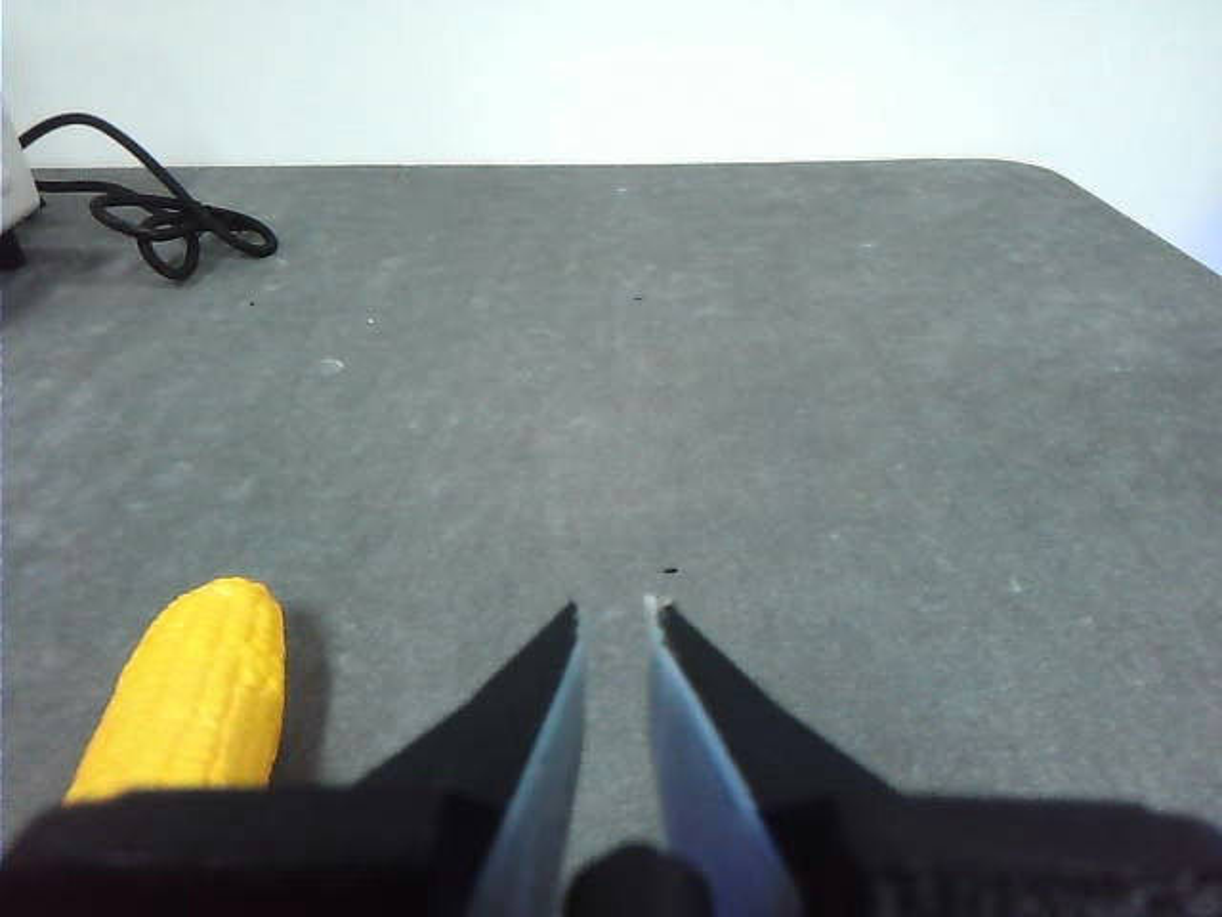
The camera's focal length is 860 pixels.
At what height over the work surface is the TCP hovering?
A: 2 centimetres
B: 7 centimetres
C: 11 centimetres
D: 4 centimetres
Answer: C
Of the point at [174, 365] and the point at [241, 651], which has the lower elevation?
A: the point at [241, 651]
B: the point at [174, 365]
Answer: B
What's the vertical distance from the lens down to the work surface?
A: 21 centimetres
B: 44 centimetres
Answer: A
